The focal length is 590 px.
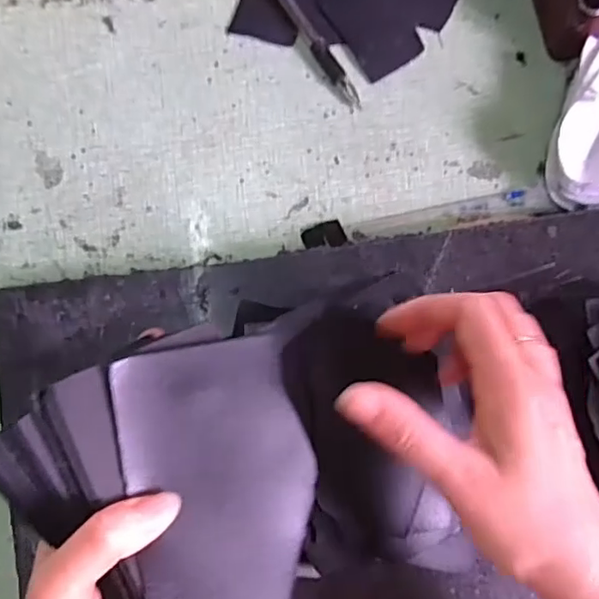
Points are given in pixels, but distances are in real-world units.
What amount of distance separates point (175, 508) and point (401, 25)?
1.226ft

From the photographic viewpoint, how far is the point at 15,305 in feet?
1.181

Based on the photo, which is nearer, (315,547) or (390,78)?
(315,547)

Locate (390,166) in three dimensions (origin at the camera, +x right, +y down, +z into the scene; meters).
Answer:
(0.061, -0.086, 0.423)

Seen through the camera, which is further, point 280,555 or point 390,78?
point 390,78

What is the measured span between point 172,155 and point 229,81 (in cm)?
6.7

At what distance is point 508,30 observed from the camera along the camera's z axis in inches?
17.87

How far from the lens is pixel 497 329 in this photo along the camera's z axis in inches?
10.07

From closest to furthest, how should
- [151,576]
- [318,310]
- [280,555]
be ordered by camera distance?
[151,576] → [280,555] → [318,310]

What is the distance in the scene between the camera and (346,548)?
296 millimetres

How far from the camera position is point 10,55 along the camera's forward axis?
17.06 inches

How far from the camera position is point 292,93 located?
435 mm

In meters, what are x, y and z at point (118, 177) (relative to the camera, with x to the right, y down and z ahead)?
(-0.122, -0.079, 0.413)

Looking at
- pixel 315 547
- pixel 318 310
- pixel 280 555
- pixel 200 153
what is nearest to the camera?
pixel 280 555

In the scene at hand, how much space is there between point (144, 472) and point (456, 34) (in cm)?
37.9

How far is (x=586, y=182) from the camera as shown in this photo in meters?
0.398

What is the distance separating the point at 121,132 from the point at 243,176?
8.8 centimetres

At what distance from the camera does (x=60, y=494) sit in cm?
21.3

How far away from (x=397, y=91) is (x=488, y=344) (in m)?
0.247

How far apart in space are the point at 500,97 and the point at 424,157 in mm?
71

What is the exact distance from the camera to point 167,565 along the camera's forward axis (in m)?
0.213

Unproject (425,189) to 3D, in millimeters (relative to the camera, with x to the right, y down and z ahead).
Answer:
(85, -71, 419)
